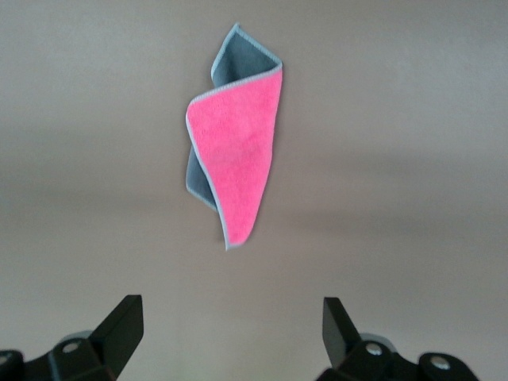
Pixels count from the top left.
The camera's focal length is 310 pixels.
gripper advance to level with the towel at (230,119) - 0.275 m
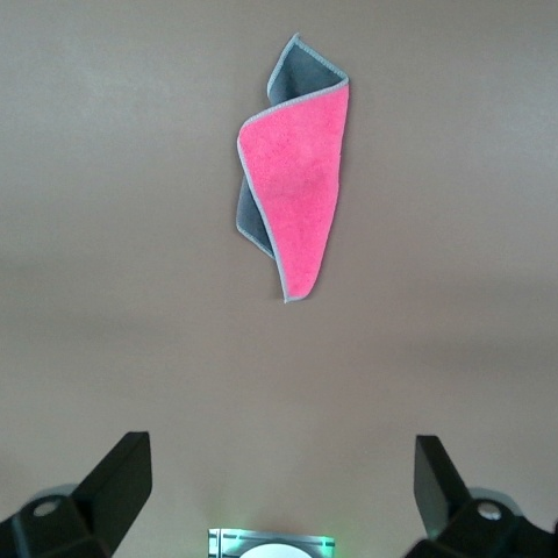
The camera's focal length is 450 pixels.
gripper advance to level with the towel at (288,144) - 0.392 m
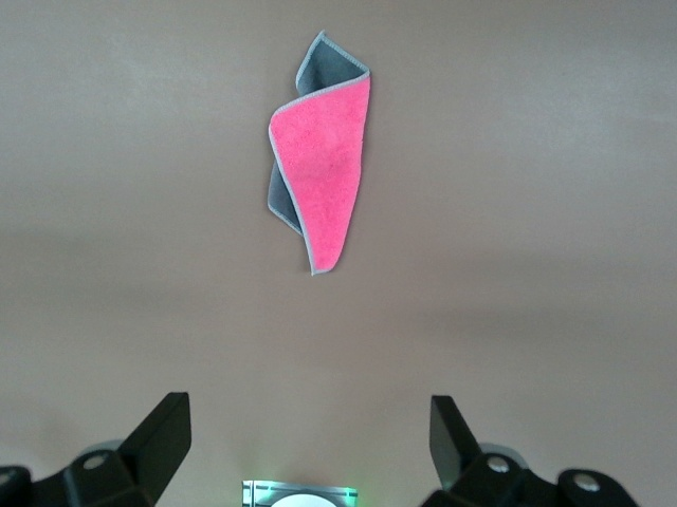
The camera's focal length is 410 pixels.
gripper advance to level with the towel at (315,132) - 0.390 m
